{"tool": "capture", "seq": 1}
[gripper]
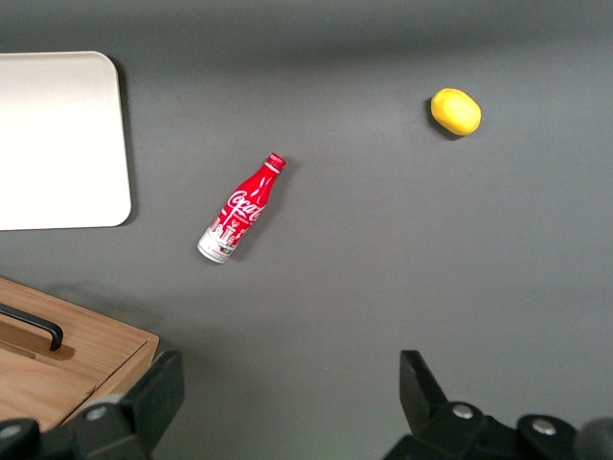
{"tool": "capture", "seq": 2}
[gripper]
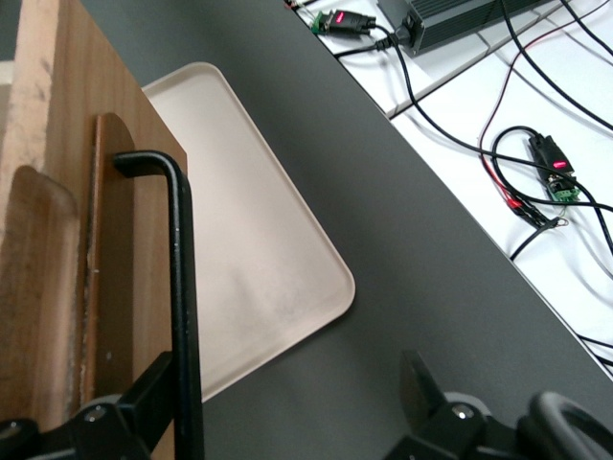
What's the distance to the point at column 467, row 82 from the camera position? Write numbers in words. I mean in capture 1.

fifty-nine centimetres

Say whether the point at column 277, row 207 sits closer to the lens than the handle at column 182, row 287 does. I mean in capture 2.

no

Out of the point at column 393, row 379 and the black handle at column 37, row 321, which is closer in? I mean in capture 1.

the black handle at column 37, row 321

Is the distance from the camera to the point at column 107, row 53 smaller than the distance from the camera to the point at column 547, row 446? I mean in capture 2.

no

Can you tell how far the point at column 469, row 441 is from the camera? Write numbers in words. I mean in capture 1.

eight centimetres

